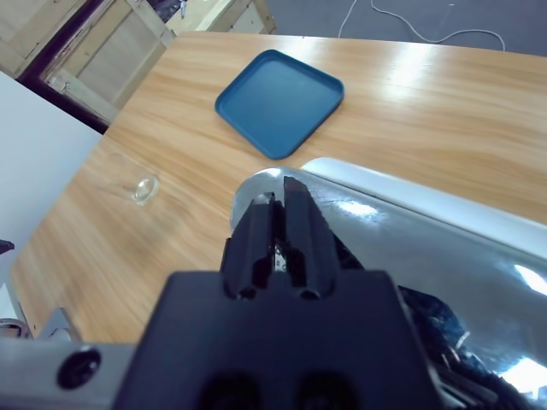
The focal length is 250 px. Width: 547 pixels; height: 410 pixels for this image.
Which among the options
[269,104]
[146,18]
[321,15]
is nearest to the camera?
[269,104]

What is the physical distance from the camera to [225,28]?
3.554 ft

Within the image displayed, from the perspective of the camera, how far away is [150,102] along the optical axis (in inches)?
25.30

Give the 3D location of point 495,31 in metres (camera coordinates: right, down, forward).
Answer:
(1.024, -0.881, 1.156)

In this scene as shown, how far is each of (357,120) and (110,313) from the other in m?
0.519

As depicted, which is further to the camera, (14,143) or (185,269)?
(14,143)

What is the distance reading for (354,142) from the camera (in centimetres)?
36.8

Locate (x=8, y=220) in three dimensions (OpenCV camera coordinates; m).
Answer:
(-0.703, 0.012, 0.633)

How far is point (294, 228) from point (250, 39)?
62.7cm

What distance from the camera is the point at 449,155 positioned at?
30.9 cm

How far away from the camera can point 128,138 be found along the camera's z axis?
2.040 feet

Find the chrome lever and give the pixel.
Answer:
[385,206]

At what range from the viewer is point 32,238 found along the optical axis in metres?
0.644

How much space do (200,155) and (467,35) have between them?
150.3 centimetres

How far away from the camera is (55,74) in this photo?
0.740m

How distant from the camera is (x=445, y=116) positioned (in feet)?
1.076

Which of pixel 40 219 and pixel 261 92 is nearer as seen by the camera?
pixel 261 92

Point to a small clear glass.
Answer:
[141,188]

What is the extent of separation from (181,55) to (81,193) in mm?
435
